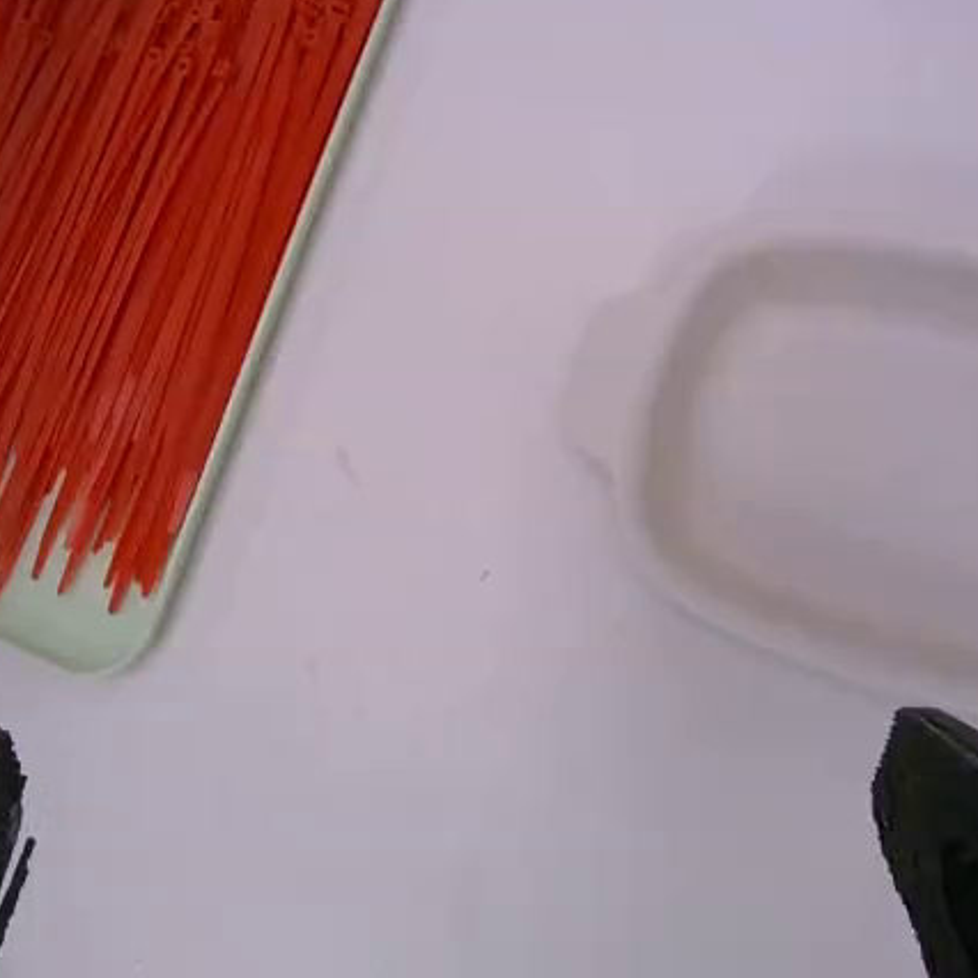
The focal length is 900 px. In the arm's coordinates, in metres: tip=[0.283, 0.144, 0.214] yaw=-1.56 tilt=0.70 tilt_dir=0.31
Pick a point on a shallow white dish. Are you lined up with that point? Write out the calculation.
Shallow white dish: pixel (889, 460)
Going straight down, the gripper lands at: (618, 671)
Gap right in the image ≈ 0.100 m
Gap up in the image ≈ 0.073 m
Image right, in the arm's axes = (cos(yaw), sin(yaw)) = (cos(-1.56), sin(-1.56)) = (0.011, -1.000)
Image up, in the arm's axes = (-sin(yaw), cos(yaw)) = (1.000, 0.011)
Move = gap right × image right + gap up × image up = 0.100 × (0.011, -1.000) + 0.073 × (1.000, 0.011) = (0.074, -0.099) m
New position = tip + move = (0.283, 0.144) + (0.074, -0.099) = (0.357, 0.045) m
Length of the move = √(0.074² + (-0.099)²) = 0.124 m
Lined up (within 0.02 m)? 0.124 ≥ 0.02, so no
